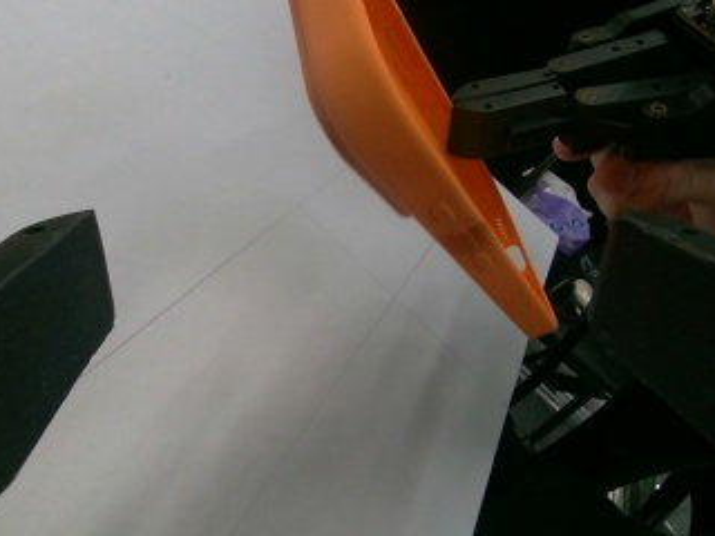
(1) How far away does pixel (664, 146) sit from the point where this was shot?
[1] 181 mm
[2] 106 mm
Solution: 1
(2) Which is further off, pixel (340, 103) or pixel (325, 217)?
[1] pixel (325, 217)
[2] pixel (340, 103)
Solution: 1
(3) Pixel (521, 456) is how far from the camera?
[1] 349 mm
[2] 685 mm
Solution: 1
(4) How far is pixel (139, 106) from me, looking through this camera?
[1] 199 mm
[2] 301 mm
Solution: 2
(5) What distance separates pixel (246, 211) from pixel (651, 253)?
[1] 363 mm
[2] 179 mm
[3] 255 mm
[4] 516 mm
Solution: 3
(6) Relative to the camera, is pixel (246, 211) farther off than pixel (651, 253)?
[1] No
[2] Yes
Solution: 2
